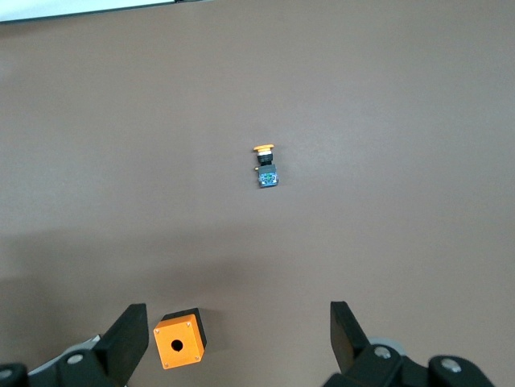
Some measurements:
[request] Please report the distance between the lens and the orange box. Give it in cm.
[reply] About 56.2 cm
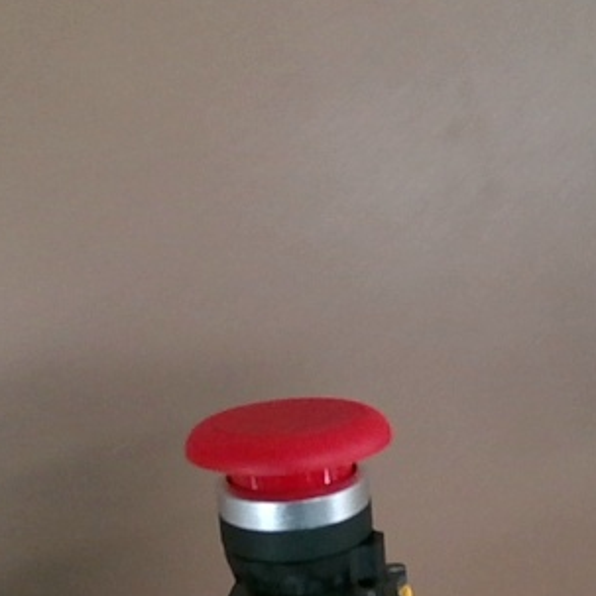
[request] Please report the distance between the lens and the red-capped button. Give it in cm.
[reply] About 13.4 cm
